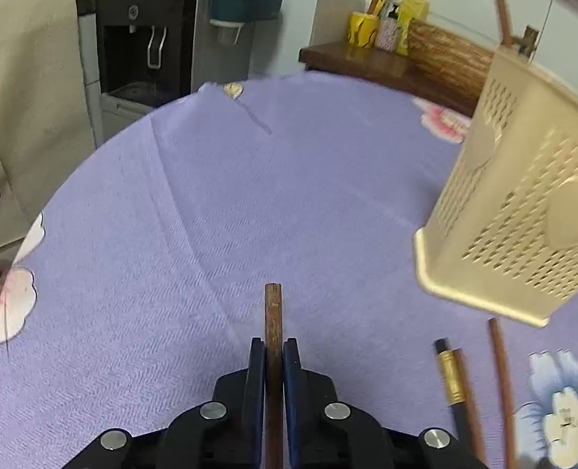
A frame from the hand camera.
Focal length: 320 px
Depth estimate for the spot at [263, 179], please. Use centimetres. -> 25.2 cm
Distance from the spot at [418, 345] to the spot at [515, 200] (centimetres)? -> 9.9 cm
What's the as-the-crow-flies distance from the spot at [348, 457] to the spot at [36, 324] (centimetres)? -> 17.3 cm
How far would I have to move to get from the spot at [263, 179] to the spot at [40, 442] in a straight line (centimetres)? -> 23.2 cm
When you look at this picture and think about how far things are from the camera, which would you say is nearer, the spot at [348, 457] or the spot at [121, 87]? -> the spot at [348, 457]
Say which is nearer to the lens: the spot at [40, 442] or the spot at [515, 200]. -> the spot at [40, 442]
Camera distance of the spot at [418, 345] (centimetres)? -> 17.1 cm
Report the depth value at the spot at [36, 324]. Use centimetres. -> 13.6 cm
